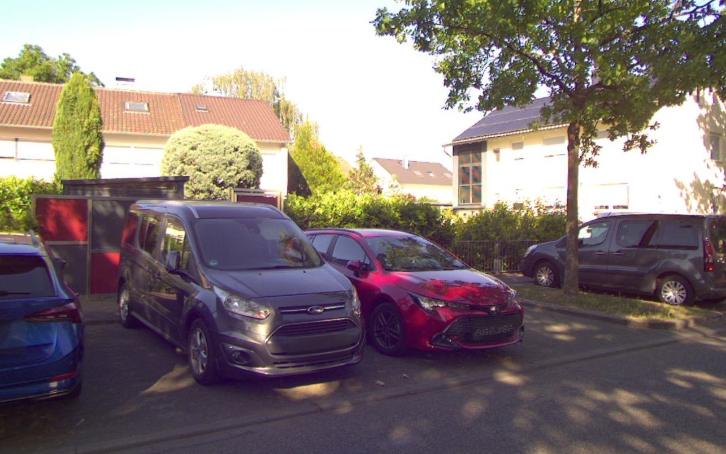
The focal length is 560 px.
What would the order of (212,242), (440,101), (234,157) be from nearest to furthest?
(212,242)
(440,101)
(234,157)

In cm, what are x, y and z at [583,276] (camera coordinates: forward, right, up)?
(1272, 472, -102)

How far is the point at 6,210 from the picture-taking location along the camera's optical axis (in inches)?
358

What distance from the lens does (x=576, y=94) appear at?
11165 millimetres

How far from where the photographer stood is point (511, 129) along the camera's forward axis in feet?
106

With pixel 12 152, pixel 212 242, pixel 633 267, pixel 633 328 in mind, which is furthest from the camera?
pixel 12 152

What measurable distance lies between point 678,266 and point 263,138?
20.7m

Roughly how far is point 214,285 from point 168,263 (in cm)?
96

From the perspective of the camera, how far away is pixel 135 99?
89.9 ft

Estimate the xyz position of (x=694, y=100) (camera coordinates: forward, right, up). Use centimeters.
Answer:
(2994, 1656, 616)

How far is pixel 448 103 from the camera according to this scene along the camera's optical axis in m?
13.2

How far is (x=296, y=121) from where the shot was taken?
1461 inches

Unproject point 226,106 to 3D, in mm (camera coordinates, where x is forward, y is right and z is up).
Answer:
(29635, -7512, 6330)

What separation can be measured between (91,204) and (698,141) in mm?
30191

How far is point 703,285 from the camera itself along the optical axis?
10989 mm

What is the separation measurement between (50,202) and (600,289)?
1063cm

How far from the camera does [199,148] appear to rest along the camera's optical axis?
1793 centimetres

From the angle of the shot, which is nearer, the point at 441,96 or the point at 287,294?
the point at 287,294

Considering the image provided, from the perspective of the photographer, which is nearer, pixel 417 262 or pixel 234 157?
pixel 417 262

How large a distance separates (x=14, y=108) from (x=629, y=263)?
24.7m

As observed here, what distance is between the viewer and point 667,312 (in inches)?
381

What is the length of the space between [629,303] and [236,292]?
7.93m

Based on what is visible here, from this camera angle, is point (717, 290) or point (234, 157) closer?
point (717, 290)
